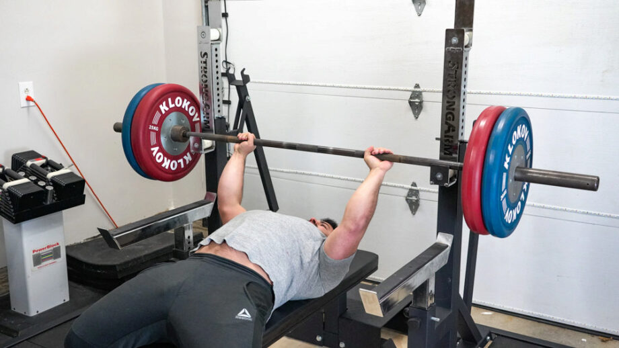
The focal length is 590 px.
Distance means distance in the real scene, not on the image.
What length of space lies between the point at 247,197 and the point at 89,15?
144cm

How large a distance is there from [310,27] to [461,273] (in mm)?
1580

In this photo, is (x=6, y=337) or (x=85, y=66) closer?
(x=6, y=337)

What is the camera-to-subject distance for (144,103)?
2561mm

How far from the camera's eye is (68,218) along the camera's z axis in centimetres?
355

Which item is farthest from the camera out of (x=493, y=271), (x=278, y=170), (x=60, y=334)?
(x=278, y=170)

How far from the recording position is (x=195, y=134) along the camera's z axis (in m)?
2.64

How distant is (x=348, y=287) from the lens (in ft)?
8.04

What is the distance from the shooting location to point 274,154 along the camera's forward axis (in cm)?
362

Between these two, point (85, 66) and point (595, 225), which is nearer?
point (595, 225)

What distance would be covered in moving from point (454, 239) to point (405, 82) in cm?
115

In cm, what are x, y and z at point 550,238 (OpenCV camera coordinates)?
(116, 31, 285)

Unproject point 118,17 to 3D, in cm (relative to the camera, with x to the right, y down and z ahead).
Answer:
(-118, -97, 369)

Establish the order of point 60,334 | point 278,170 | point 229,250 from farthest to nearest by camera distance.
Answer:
1. point 278,170
2. point 60,334
3. point 229,250

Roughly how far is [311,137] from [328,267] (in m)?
1.41

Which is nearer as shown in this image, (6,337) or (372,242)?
(6,337)

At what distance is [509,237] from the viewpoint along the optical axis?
2947 mm

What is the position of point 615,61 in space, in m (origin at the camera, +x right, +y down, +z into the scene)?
(1.31, -0.48, 2.54)

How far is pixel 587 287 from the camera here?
110 inches

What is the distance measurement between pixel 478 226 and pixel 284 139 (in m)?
1.84

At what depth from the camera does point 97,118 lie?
366 cm

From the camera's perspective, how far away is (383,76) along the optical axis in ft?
10.2

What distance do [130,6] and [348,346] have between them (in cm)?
251
